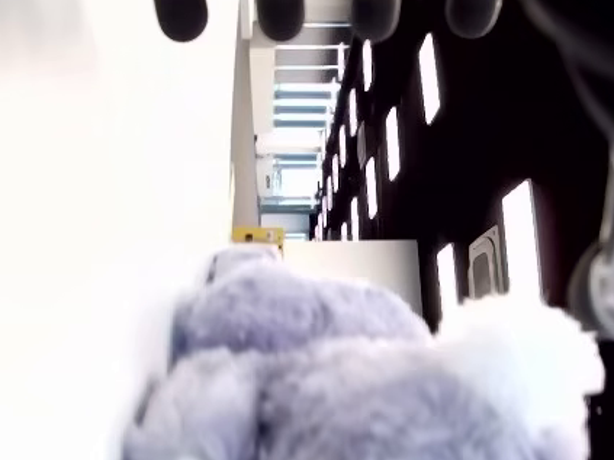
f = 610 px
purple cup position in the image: No purple cup in this image
camera range to the surface at [508, 417]: 6.6 inches
pixel of the doll: [370, 440]
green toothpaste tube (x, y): Not in this picture
